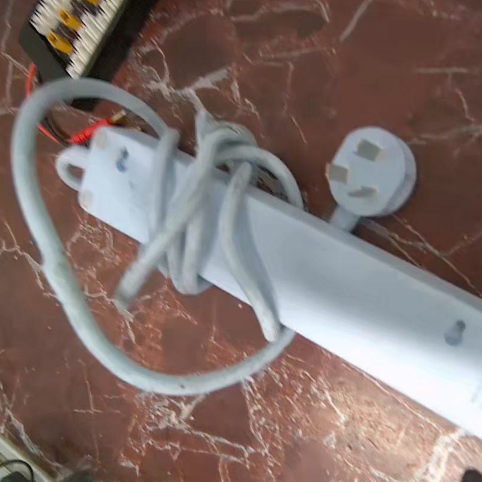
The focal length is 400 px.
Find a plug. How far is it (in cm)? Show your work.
Location: (372, 166)
Edges: (328, 181), (416, 173)
Apparent span = √((416 - 328)² + (181 - 173)²) = 88 px
Real span ≈ 3.8 cm
Distance from the camera = focal length × real span / apparent span = 400 × 3.8 / 88 = 17.3 cm
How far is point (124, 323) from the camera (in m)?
0.265
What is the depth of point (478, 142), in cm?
17.7
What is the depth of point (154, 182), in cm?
17.8
